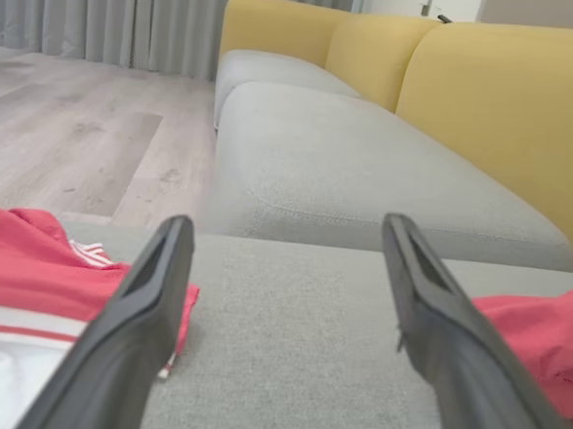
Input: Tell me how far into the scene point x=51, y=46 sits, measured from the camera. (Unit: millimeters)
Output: Approximately 3316 mm.
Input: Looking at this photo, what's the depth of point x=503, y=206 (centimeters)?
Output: Approximately 79.7 cm.
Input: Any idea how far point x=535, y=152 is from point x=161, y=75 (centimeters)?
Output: Approximately 293.5 cm.
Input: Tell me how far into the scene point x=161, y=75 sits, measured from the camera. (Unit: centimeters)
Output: Approximately 338.3 cm.
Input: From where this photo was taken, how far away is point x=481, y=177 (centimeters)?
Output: Approximately 95.1 cm.
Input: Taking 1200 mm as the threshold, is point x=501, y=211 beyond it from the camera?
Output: No.
